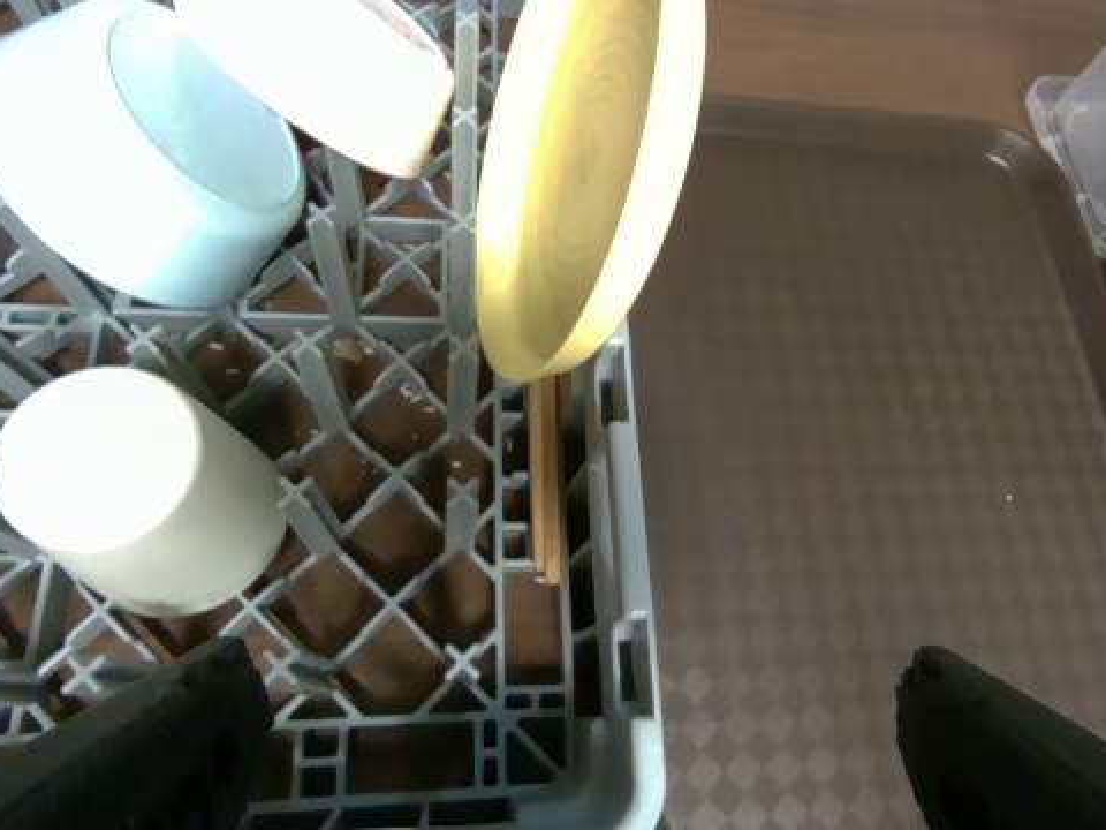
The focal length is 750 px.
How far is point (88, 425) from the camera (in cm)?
22.1
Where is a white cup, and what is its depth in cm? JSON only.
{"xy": [132, 483], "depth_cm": 21.8}
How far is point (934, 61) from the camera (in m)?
0.502
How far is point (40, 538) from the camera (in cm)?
20.8
